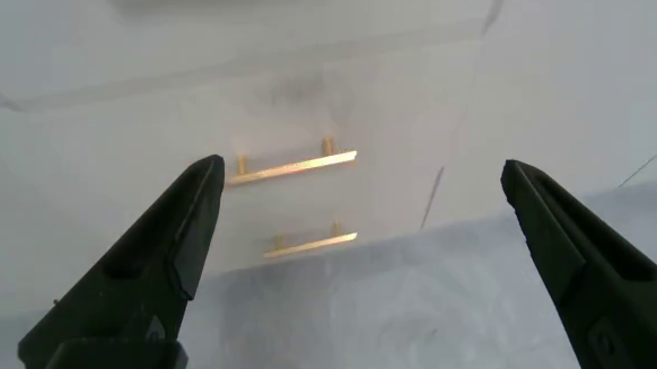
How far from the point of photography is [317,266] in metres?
0.764

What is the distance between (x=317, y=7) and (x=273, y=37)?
0.130ft

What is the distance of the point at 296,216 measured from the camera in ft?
1.631

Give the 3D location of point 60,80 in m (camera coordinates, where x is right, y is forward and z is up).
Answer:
(-0.193, 0.269, 0.075)

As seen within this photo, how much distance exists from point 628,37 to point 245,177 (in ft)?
1.372

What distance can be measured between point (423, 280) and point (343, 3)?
59.0 centimetres

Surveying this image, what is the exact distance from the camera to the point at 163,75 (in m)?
0.282

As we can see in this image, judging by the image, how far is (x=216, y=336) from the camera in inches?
28.28

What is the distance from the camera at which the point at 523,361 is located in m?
0.648

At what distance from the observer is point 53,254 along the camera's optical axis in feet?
1.527

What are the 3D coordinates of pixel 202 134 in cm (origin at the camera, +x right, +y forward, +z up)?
(-11.5, 34.0, 4.5)

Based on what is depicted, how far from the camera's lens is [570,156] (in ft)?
1.817

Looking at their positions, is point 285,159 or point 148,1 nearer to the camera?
point 148,1

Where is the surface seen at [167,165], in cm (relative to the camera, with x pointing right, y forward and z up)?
(-15.6, 36.4, 1.9)

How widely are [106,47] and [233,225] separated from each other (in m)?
0.271

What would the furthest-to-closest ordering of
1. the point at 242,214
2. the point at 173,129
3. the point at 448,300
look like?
the point at 448,300 → the point at 242,214 → the point at 173,129

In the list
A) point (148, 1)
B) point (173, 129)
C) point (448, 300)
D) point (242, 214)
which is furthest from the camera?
point (448, 300)

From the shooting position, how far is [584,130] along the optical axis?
498 millimetres

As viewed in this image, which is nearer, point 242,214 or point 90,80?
point 90,80

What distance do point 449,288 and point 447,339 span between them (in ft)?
0.306

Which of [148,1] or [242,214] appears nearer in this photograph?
[148,1]

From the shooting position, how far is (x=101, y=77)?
0.896 feet

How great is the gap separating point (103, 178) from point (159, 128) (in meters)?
0.093
